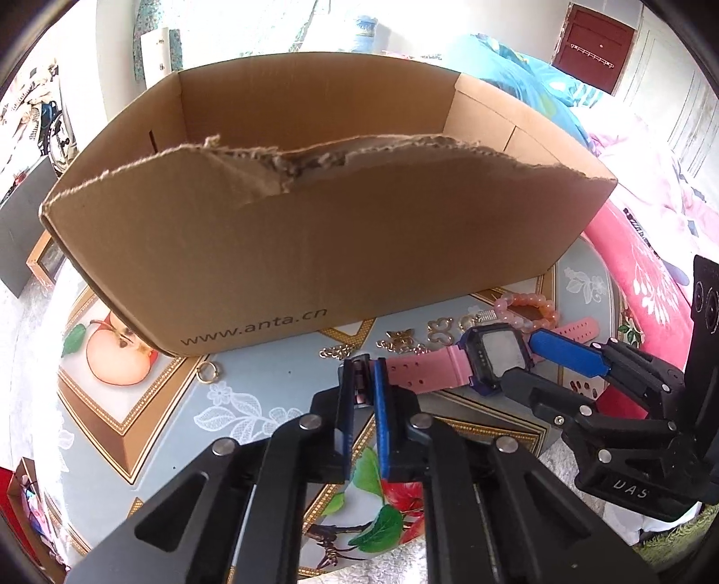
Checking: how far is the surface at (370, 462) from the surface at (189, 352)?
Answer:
0.108 m
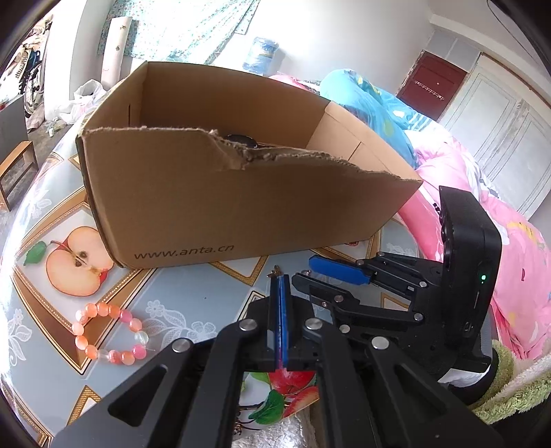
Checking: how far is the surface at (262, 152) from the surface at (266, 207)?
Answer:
0.044 m
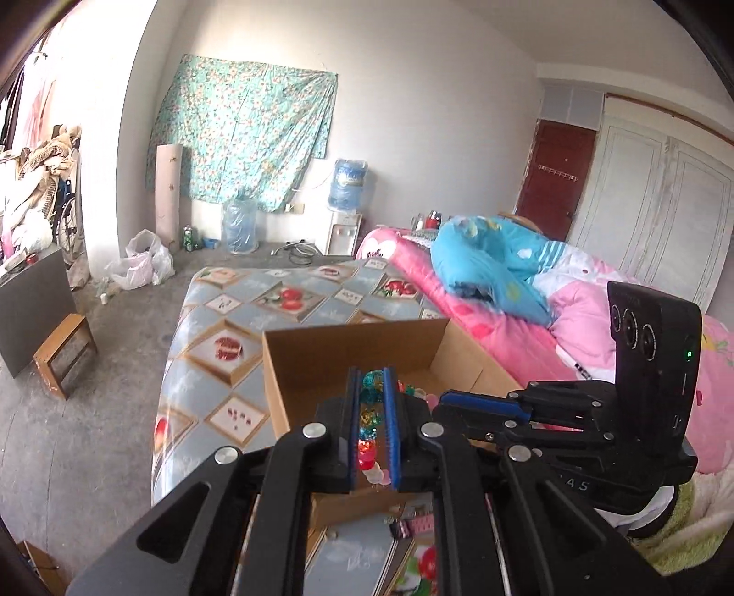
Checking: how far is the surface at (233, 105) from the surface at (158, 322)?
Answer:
1.555 m
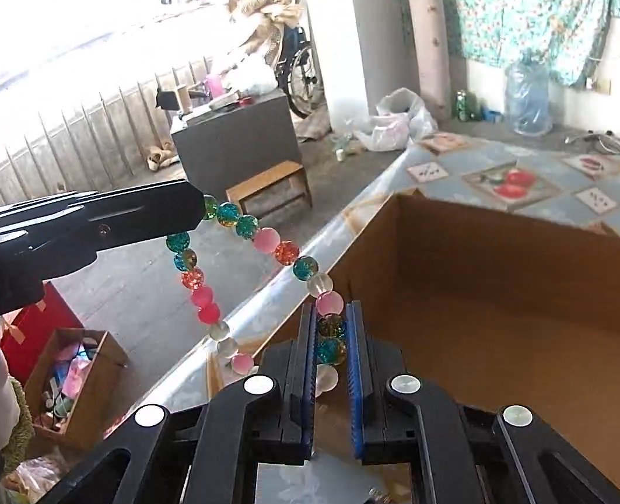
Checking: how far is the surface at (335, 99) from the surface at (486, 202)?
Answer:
1.647 m
